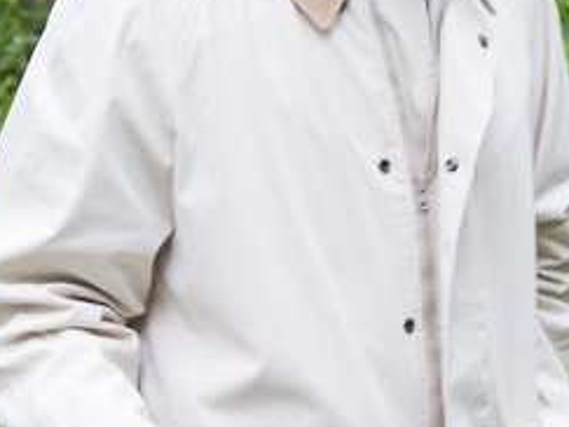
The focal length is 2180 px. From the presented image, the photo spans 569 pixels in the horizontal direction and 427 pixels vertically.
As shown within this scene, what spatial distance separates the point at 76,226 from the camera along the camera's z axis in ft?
9.64

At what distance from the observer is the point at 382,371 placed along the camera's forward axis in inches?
116

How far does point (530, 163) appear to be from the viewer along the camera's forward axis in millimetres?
3192

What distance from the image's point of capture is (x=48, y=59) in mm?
3025

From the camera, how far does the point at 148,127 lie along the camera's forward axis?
2.93 m

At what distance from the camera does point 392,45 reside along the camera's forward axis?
9.90ft

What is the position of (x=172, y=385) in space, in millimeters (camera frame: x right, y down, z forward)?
(-154, 236, 2996)

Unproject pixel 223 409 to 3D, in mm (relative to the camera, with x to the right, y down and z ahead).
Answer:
(-82, 262, 2944)

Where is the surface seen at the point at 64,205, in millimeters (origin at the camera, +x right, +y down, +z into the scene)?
(-297, -11, 2940)

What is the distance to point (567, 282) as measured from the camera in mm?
3442

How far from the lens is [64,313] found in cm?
293

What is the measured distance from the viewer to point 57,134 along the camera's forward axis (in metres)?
2.96
